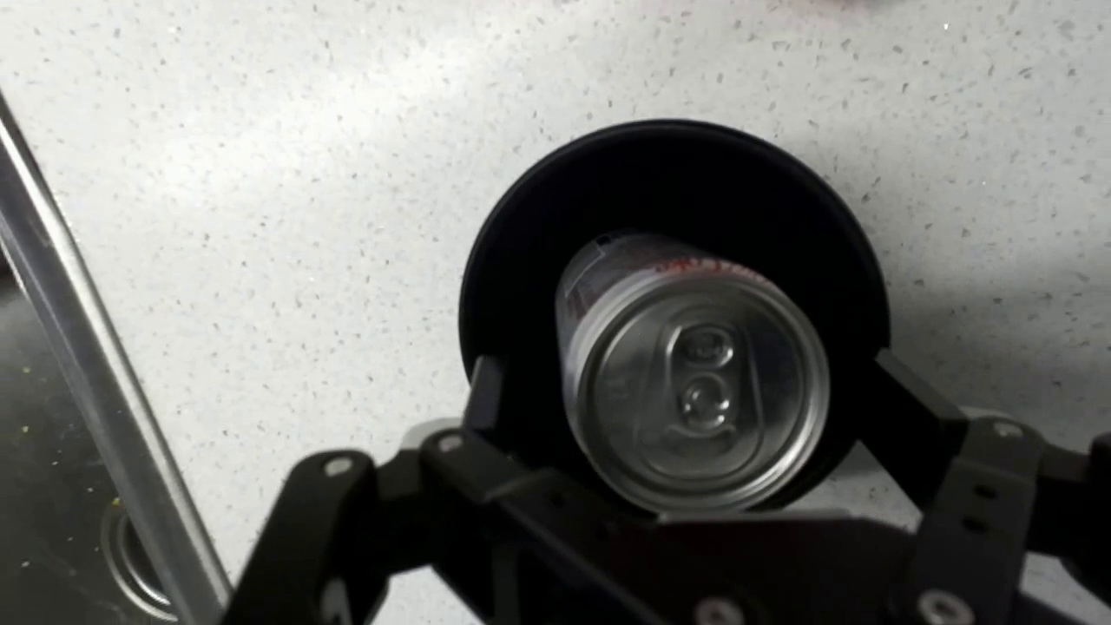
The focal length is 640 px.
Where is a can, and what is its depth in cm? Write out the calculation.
Position in the image: (692, 354)
Edges: (562, 375), (827, 364)
Size in pixels = sqrt((827 - 562)**2 + (375 - 364)**2) = 265 px
Actual size ~ 5.6 cm
Distance from the camera = focal length * actual size / size in pixels = 640 * 5.6 / 265 = 13.5 cm
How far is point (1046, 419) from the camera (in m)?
0.22
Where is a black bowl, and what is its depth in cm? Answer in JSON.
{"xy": [680, 179], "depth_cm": 16.6}
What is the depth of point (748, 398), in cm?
13.7
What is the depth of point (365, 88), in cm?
24.5
